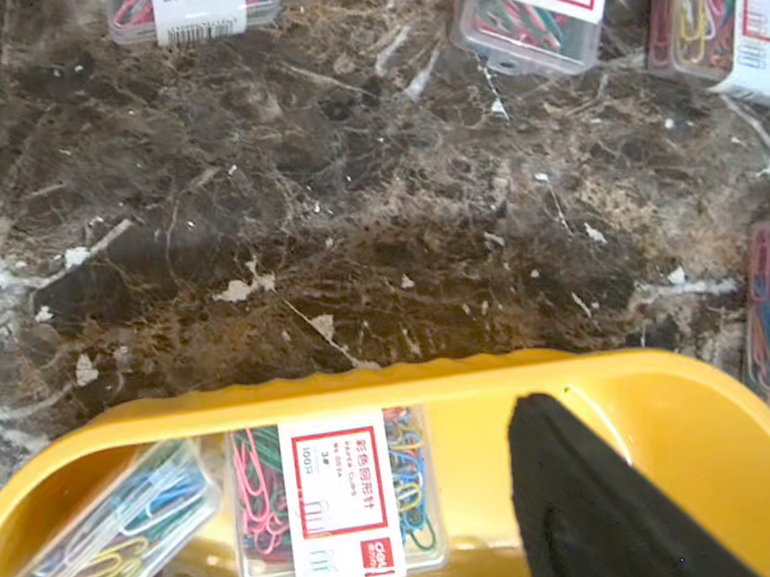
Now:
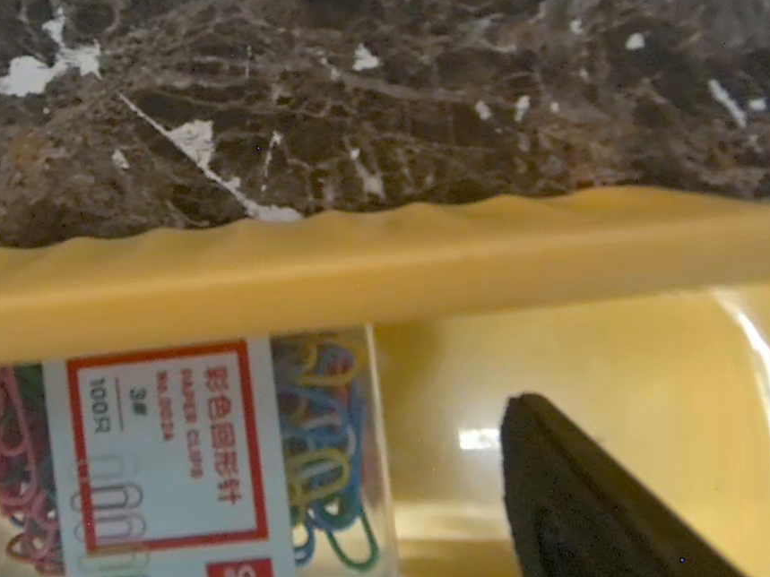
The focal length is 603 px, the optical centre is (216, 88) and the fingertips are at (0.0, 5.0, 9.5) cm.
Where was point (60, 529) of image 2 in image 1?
[289, 528]
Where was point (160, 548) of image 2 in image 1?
[337, 534]
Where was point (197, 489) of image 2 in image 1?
[354, 502]
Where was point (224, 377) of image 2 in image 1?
[364, 444]
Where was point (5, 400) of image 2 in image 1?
[251, 467]
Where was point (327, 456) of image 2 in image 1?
[411, 486]
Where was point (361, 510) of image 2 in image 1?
[427, 518]
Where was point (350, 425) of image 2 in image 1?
[420, 471]
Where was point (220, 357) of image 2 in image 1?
[361, 434]
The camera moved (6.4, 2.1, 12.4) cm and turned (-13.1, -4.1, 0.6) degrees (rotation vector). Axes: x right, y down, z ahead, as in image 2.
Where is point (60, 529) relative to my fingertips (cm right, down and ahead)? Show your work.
Same point in image 1: (289, 528)
Lens distortion: small
Corrected for the turn = (289, 528) rotated by (13.1, 4.1, -0.6) degrees = (325, 347)
Parallax in x = 325 - 60 = 265 px
Pixels from centre = 325 - 216 = 109 px
Depth = (focal length · move right - pixels from centre · move ahead) / parallax = (603 · 6.4 - 109 · 12.4) / 265 = (3859.2 - 1351.6) / 265 = 2507.6 / 265 = 9.5 cm
Right of the camera ≈ -2.5 cm
Down from the camera ≈ 6.5 cm
From the fingertips = (right, down, depth) - fingertips = (-2.5, 6.5, 9.5) - (0.0, 5.0, 9.5) = (-2.5, 1.5, 0.0) cm
Is that point where the fingertips would close? maybe
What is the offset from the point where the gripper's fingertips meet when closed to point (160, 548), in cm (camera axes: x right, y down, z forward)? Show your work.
Same point in image 1: (337, 534)
Lens distortion: small
Corrected for the turn = (337, 534) rotated by (13.1, 4.1, -0.6) degrees = (368, 352)
Parallax in x = 368 - 160 = 208 px
Pixels from centre = 368 - 216 = 152 px
Depth = (focal length · move right - pixels from centre · move ahead) / parallax = (603 · 6.4 - 152 · 12.4) / 208 = (3859.2 - 1884.8) / 208 = 1974.4 / 208 = 9.5 cm
Right of the camera ≈ -0.9 cm
Down from the camera ≈ 6.8 cm
From the fingertips = (right, down, depth) - fingertips = (-0.9, 6.8, 9.5) - (0.0, 5.0, 9.5) = (-0.9, 1.8, 0.0) cm
Is that point where the fingertips would close? maybe
